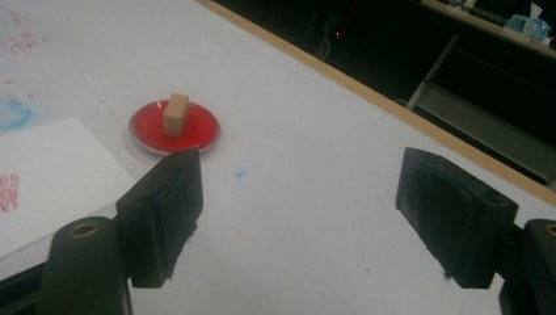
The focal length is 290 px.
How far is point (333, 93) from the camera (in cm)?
42.4
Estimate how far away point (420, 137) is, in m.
0.397
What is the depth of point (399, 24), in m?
1.553
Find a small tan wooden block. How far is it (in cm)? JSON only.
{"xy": [175, 116], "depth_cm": 23.3}
